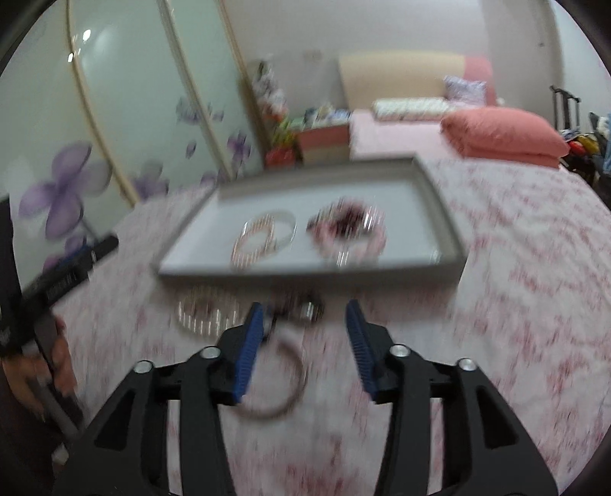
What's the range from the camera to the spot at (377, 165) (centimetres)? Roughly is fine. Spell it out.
thirty-one centimetres

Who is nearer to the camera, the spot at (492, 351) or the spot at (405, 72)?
the spot at (492, 351)

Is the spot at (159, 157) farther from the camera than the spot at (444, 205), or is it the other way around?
the spot at (159, 157)

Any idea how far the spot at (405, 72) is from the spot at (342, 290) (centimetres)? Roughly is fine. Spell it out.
two hundred eighteen centimetres

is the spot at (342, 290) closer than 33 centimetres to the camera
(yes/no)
yes

